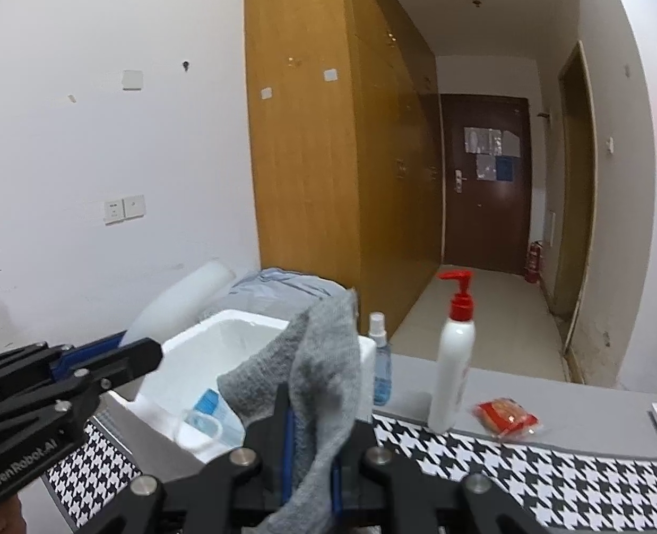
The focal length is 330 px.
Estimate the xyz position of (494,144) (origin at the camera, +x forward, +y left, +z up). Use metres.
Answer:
(3.155, -1.873, 1.429)

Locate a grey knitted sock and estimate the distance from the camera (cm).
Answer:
(319, 404), 9.2 cm

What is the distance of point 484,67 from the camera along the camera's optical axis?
9.608ft

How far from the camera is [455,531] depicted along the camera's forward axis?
5.5 cm

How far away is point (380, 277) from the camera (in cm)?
179.4

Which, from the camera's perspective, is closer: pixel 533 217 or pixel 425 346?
pixel 425 346

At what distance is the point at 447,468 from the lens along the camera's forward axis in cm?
29.6

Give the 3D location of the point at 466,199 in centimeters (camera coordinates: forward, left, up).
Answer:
(348.3, -159.5, 80.9)

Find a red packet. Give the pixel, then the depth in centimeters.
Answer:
(507,415), 33.7 centimeters

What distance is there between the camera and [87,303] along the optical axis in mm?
924

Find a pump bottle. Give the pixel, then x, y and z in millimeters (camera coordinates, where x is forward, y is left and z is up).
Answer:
(454, 367), at (327, -140, -107)

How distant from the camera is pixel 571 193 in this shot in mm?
2016

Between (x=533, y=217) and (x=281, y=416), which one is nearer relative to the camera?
(x=281, y=416)

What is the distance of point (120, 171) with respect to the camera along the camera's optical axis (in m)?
1.004

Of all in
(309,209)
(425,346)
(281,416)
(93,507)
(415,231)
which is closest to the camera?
(281,416)

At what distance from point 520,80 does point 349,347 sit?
4.097 metres

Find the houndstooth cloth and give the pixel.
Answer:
(547,479)

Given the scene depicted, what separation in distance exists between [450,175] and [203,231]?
302.8 centimetres

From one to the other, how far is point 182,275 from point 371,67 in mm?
1392

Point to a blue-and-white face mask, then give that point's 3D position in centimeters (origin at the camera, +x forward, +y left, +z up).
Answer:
[207, 418], at (18.2, 7.8, -9.6)

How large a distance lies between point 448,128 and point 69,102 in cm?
359.8

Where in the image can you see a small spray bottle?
[380,362]

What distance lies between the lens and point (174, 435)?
0.160m
